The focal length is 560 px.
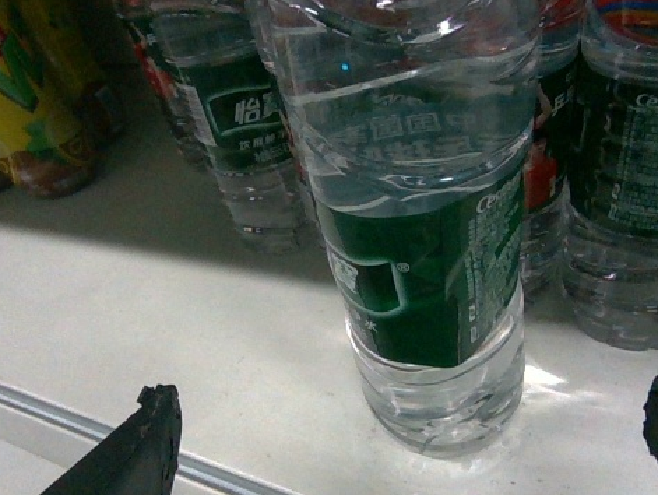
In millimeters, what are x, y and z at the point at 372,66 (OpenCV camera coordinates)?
(9, -37, 116)

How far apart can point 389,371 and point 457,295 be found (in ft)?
0.126

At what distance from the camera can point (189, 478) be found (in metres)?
0.231

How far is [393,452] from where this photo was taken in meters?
0.214

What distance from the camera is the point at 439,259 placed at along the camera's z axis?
0.135m

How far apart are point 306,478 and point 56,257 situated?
0.247 metres

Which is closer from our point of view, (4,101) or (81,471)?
(81,471)

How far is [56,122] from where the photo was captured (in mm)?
408

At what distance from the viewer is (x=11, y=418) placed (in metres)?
0.284

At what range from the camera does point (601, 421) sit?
0.204 m

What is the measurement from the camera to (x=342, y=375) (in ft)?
0.815

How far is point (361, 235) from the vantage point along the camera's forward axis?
0.133 meters

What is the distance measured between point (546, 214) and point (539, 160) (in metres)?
0.027

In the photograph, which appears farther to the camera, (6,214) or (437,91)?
(6,214)

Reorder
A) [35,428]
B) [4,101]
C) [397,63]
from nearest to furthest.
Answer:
[397,63], [35,428], [4,101]

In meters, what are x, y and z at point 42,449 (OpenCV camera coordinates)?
(-0.143, 0.101, 0.280)

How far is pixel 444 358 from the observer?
0.157m

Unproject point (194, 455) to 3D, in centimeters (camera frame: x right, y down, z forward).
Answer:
(-5.6, 8.7, 23.3)

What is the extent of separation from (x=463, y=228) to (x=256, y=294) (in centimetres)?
18.9

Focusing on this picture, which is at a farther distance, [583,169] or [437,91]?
[583,169]

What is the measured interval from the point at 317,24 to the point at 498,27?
0.037 m

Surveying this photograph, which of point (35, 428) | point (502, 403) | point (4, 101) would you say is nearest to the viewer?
point (502, 403)

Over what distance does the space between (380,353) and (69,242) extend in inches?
11.58
